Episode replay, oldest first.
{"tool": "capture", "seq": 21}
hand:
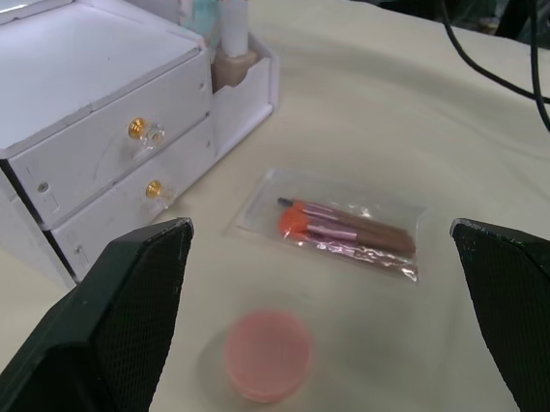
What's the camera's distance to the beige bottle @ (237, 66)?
35.9 cm
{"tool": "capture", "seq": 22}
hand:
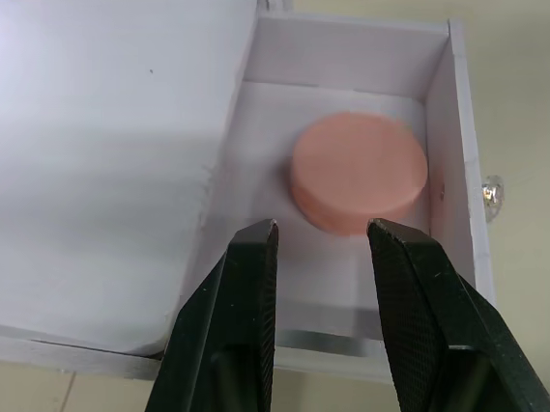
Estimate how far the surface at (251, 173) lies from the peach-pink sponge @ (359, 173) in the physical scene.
4.9 cm
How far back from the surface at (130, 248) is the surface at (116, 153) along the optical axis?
2.0 cm
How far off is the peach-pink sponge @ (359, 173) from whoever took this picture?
14.3 cm
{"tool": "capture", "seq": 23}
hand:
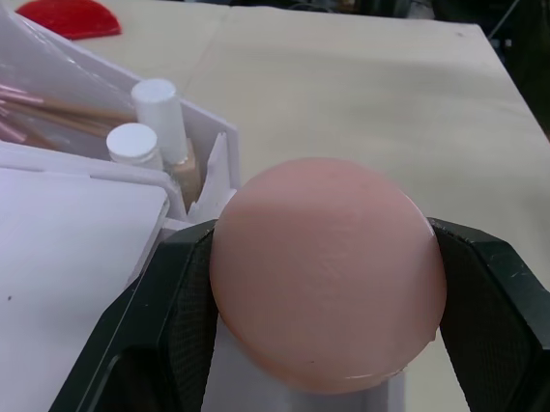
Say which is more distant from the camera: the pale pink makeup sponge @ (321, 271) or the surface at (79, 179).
The surface at (79, 179)
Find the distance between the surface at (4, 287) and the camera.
12.9 cm
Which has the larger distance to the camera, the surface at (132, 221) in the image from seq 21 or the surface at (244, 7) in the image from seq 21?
The surface at (244, 7) in the image from seq 21
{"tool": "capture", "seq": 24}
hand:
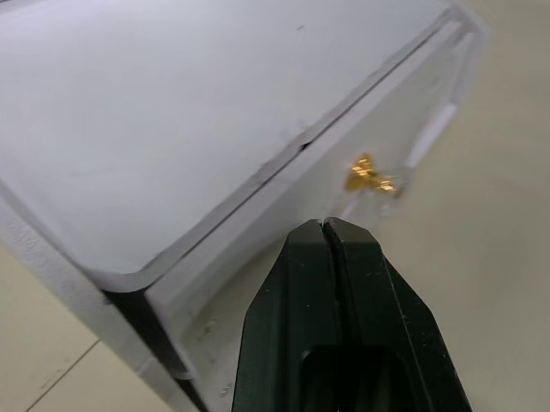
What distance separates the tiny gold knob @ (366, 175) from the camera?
12.2 cm
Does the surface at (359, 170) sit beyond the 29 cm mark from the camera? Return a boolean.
False
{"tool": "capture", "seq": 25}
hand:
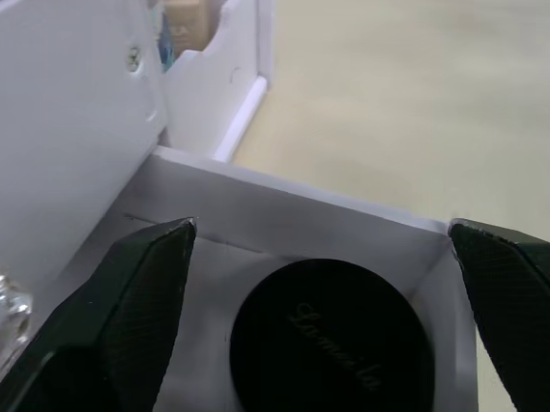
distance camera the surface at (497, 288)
7.3 cm
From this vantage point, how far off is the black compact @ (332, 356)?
8.4 cm
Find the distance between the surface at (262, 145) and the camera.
22.4 cm
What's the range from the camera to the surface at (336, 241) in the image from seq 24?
7.6 cm
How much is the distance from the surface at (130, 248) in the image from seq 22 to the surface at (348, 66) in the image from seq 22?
13.1 cm
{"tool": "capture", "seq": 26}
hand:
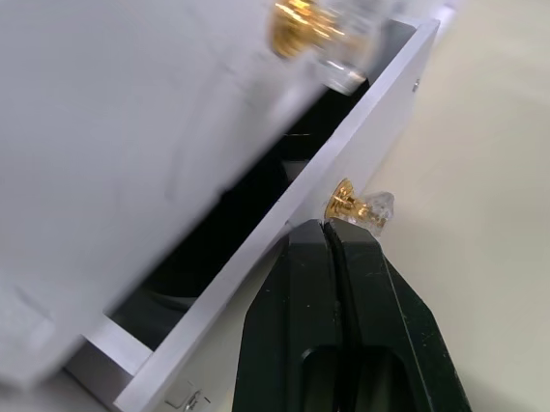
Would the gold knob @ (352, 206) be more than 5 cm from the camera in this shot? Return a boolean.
True
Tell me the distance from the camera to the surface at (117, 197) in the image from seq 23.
15.6 cm
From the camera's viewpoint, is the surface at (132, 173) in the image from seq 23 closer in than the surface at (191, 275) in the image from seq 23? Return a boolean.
False
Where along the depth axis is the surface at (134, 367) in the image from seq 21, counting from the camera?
6.7 cm
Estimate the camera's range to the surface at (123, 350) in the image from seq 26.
7.4 cm
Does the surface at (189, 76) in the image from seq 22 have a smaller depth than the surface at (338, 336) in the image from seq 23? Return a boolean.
False
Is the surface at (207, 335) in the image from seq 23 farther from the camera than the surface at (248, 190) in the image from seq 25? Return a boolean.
False
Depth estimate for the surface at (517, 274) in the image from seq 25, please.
6.7 cm
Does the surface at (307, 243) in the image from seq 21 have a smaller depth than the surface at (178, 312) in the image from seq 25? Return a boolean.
False
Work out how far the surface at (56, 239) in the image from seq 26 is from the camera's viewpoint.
6.3 cm
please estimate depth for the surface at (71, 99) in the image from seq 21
22.7 cm
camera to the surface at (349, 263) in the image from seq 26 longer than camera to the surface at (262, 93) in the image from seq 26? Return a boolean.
False
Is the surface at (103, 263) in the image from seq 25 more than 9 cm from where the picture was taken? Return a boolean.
False
